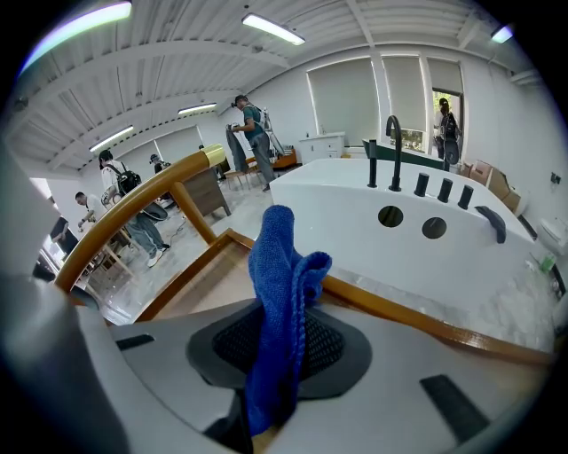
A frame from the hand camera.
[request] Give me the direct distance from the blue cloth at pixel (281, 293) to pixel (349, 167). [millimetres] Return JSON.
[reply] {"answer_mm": 946}
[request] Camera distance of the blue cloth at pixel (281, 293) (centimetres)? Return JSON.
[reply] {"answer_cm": 8.7}
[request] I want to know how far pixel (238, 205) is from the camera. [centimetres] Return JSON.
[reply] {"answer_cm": 223.9}
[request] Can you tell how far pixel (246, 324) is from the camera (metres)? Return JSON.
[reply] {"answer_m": 0.075}
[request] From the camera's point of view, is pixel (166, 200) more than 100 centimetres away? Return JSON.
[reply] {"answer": true}
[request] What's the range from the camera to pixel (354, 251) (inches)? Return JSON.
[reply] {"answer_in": 27.6}
